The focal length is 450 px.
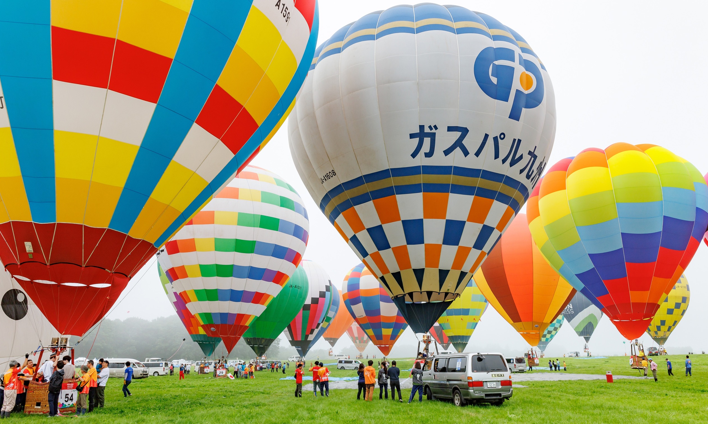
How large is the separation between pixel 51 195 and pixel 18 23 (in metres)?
2.57

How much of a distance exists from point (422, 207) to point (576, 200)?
9.74 metres

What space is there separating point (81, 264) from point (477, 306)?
28.4 meters

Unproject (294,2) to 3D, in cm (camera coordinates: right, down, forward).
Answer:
(-120, -420, 903)

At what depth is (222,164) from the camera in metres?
8.83

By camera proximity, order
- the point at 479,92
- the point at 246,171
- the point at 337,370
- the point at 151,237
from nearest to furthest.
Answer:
1. the point at 151,237
2. the point at 479,92
3. the point at 246,171
4. the point at 337,370

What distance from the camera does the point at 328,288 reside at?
128ft

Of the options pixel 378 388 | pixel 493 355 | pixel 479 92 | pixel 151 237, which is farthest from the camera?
pixel 378 388

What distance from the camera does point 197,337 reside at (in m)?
22.9

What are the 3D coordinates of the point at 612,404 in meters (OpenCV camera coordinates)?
(5.88, 4.39, 10.02)

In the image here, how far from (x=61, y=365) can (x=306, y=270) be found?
29220mm

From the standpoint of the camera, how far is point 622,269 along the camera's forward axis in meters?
17.9

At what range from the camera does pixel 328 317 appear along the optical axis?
141 ft

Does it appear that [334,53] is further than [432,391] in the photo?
Yes

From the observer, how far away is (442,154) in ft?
42.1

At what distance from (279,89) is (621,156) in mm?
16278

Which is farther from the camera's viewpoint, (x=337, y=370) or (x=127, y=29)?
(x=337, y=370)

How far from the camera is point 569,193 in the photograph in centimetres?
1941

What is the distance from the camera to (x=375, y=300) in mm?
32819

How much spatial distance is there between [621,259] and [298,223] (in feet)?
46.6

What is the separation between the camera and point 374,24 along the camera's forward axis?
47.5ft

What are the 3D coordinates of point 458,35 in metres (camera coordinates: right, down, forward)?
(3.17, -5.34, 13.61)

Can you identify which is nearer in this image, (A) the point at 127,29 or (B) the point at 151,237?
(A) the point at 127,29
